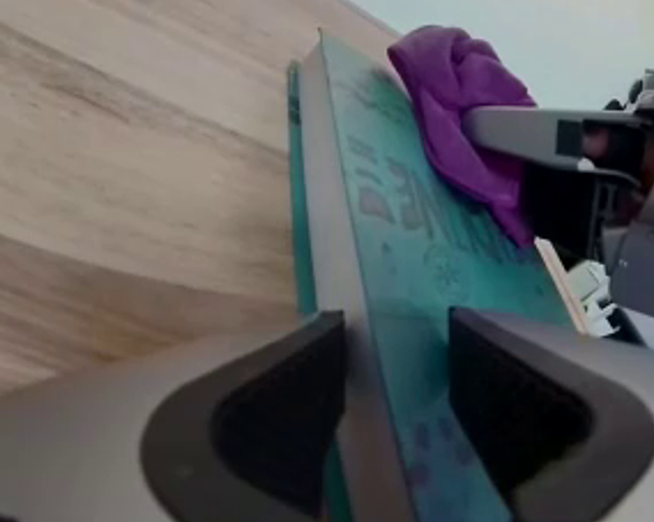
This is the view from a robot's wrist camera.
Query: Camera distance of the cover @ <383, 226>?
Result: Roughly 13.8 cm.
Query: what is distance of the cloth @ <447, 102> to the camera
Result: Roughly 17.8 cm.
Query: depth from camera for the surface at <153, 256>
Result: Roughly 10.9 cm.
